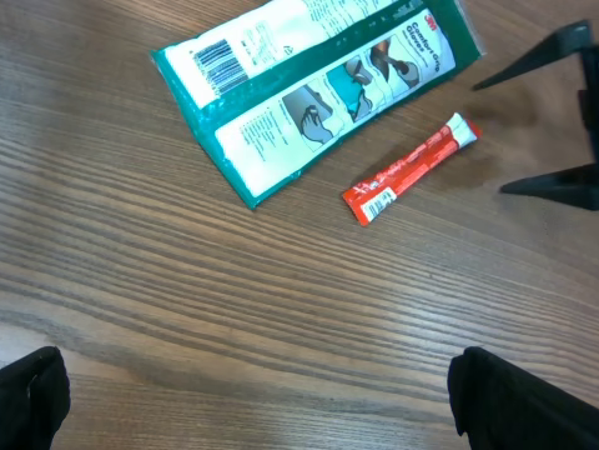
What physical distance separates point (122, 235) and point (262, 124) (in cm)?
13.7

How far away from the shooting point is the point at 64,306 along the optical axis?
0.275 metres

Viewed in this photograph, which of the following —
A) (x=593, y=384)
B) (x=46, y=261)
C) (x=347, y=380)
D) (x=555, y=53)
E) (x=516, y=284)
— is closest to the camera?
(x=46, y=261)

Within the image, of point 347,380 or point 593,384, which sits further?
point 593,384

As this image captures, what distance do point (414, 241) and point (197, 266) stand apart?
198 mm

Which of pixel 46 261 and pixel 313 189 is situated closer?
pixel 46 261

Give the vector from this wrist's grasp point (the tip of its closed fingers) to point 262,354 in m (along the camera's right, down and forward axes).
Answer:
(-0.021, 0.070, 0.230)

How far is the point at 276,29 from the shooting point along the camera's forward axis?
12.85 inches

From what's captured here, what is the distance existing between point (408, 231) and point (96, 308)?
0.270m

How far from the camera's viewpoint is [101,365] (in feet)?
0.924

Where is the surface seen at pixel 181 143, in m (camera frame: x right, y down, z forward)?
(-0.092, -0.064, 0.310)

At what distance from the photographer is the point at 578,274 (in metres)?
0.449

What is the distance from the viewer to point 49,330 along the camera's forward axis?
0.271m

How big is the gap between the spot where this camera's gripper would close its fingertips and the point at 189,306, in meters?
0.226

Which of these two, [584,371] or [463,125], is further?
[584,371]

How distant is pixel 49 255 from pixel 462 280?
355mm

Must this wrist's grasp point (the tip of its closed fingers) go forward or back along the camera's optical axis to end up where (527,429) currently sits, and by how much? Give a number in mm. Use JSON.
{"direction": "back", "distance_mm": 18}

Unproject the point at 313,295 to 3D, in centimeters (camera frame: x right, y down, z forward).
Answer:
(1.1, 5.9, 34.3)

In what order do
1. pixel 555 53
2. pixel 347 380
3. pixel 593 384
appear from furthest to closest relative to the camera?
pixel 593 384 → pixel 347 380 → pixel 555 53

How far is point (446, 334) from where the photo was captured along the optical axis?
1.270 feet

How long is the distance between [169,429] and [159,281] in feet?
0.365

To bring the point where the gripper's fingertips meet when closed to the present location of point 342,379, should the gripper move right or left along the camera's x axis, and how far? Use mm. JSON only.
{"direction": "right", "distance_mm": 45}

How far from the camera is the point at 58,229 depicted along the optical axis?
0.905 feet

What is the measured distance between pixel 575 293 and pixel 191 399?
0.403 metres

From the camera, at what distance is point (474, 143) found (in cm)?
41.1

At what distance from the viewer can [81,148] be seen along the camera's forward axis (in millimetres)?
284

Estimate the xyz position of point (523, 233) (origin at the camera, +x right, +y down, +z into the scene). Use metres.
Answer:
(0.224, 0.008, 0.426)
